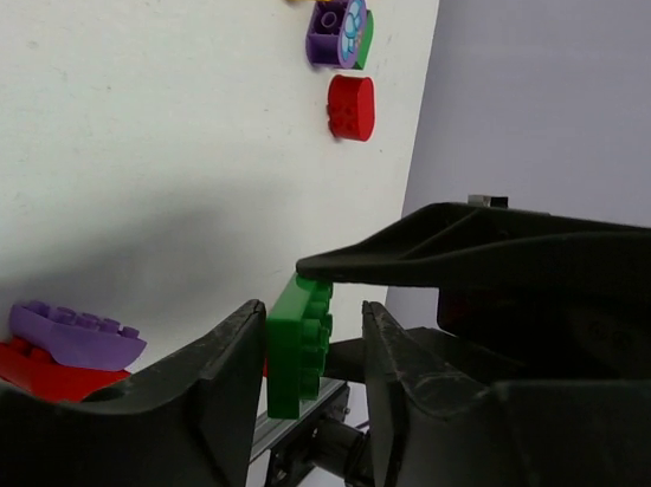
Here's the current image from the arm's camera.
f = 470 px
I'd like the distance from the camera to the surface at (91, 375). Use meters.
0.236m
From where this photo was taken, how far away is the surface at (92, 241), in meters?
0.255m
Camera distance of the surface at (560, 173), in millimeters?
683mm
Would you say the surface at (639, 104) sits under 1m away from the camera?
Yes
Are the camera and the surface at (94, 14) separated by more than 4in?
Yes
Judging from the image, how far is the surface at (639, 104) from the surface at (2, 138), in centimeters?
72.6cm
